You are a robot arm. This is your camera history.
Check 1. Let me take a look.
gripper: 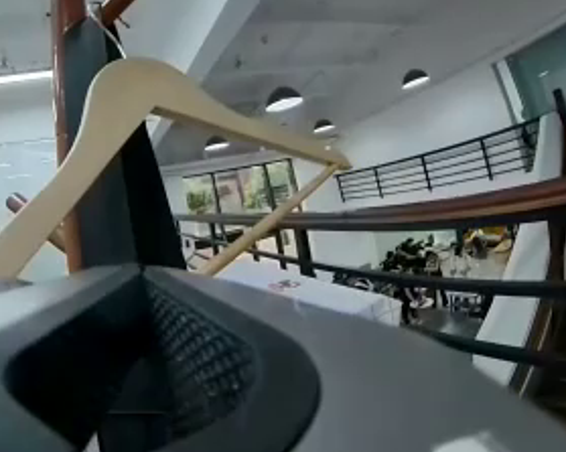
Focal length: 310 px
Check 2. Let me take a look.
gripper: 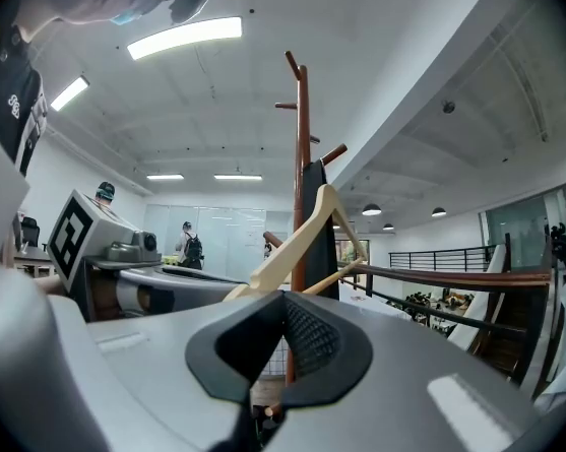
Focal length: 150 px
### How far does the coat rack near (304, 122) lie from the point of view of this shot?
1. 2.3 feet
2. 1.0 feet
2.

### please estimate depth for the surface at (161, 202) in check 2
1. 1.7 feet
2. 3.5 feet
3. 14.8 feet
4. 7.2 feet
3.

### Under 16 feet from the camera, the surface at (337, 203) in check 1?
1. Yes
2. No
2.

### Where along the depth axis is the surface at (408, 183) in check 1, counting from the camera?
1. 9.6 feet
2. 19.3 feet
2.

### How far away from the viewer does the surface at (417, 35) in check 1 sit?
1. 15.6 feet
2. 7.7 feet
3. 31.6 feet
1.

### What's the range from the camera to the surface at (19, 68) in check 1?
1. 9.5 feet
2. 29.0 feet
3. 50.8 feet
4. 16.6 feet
1.

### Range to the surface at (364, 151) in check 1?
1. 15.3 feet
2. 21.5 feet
2.

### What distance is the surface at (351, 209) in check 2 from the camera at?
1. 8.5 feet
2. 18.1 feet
2.

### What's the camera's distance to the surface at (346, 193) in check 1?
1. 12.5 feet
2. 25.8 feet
2.

